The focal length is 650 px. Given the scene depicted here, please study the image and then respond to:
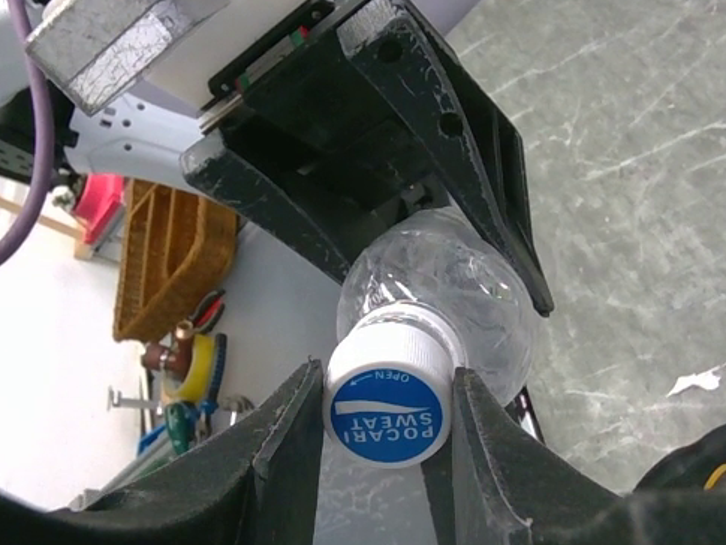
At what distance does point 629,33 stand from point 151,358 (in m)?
0.716

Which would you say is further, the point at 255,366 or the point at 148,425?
the point at 148,425

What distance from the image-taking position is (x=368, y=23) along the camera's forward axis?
0.633 feet

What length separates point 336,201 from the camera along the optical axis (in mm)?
260

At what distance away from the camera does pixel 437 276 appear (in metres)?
0.213

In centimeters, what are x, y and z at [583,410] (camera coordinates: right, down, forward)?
(16.2, 10.2, 46.2)

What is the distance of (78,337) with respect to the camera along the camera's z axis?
310.5 centimetres

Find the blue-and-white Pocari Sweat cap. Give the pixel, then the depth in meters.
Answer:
[388,418], 0.138 meters

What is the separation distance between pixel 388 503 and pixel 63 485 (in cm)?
250.6

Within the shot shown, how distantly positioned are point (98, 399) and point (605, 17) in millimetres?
2892

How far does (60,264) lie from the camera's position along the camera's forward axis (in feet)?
10.790

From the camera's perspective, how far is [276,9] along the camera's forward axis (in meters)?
0.206

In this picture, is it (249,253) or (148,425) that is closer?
(249,253)

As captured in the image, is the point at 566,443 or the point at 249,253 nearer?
the point at 566,443

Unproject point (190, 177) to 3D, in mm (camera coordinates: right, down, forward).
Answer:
(-57, -31, 223)

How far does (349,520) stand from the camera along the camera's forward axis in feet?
0.321

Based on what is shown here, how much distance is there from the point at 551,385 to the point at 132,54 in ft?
1.333

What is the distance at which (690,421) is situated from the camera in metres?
0.399
